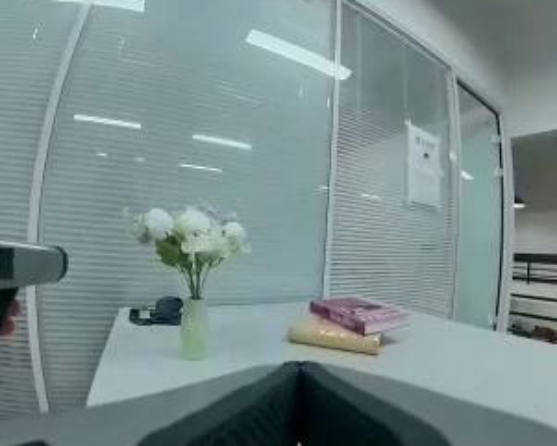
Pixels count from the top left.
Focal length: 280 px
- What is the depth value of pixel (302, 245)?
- 116 centimeters.
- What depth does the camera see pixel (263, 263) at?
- 109 centimeters.
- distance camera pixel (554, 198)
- 258 centimeters.
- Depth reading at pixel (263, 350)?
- 60 centimeters.
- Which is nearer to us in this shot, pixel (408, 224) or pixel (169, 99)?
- Pixel (169, 99).
